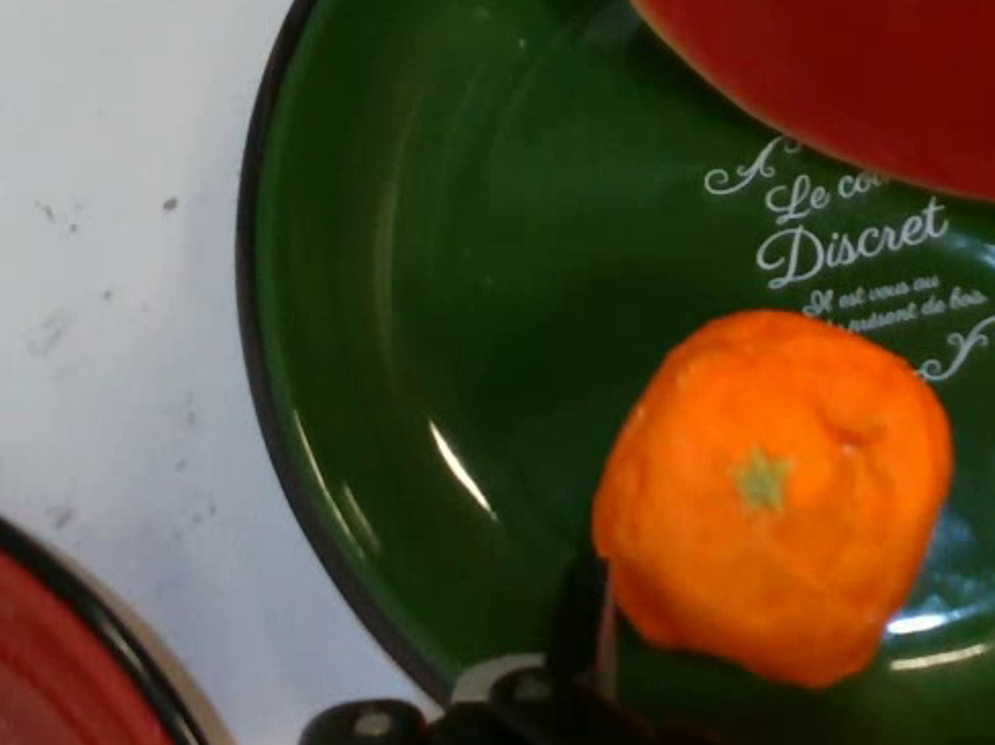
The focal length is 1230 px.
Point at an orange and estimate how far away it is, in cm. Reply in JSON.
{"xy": [769, 499], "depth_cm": 19.1}
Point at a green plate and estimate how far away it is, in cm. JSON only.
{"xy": [501, 203], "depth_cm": 25.4}
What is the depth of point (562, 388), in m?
0.247
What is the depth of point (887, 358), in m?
0.200
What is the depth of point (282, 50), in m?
0.232
